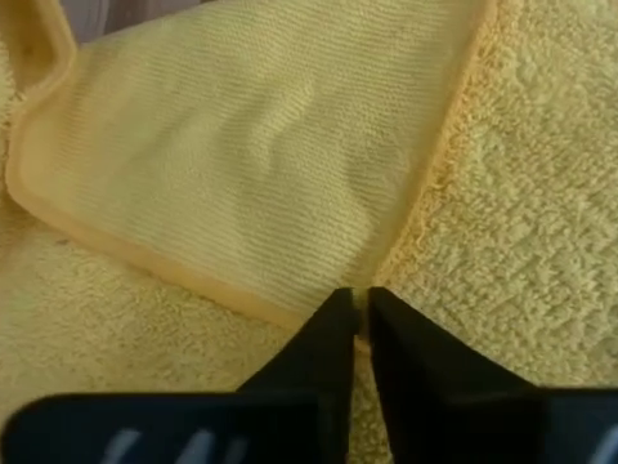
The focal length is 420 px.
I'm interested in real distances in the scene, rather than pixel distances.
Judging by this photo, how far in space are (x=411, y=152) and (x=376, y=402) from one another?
7.1 centimetres

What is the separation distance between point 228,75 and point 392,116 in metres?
0.06

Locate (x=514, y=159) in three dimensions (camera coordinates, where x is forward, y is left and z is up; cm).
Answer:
(11.8, -5.9, 2.1)

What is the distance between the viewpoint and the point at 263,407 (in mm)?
35

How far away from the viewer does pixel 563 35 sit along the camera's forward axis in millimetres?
125

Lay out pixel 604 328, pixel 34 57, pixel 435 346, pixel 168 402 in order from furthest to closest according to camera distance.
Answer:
pixel 34 57, pixel 604 328, pixel 435 346, pixel 168 402

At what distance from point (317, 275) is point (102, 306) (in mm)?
68

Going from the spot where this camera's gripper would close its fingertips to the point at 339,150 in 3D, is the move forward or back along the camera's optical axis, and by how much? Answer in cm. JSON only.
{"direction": "forward", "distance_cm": 2.1}

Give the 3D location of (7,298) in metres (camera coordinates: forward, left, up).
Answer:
(0.136, 0.096, -0.021)

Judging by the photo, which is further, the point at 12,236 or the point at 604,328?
the point at 12,236

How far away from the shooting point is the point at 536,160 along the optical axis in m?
0.12

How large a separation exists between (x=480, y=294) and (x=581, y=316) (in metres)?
0.02

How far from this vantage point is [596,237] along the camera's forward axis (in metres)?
0.10

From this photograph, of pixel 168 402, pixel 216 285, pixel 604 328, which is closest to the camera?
pixel 168 402

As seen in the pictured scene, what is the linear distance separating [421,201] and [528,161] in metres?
0.03

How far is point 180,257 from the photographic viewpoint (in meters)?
0.13

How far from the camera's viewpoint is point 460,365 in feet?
0.21

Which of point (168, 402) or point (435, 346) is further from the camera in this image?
point (435, 346)

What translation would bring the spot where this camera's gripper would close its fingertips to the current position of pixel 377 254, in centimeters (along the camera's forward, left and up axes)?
(0.9, -0.5, 1.3)

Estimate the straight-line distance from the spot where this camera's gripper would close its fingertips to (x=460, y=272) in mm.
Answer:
28

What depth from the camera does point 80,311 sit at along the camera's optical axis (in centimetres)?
13.1

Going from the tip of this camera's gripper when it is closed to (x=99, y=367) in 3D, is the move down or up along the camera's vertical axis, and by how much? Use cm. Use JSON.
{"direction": "down", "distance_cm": 2.1}

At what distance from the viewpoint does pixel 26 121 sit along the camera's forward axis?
5.69 inches

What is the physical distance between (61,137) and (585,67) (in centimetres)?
17.0

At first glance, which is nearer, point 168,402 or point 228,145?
point 168,402

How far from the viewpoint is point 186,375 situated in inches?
4.68

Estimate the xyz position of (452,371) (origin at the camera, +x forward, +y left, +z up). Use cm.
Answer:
(6.2, -2.2, -2.1)
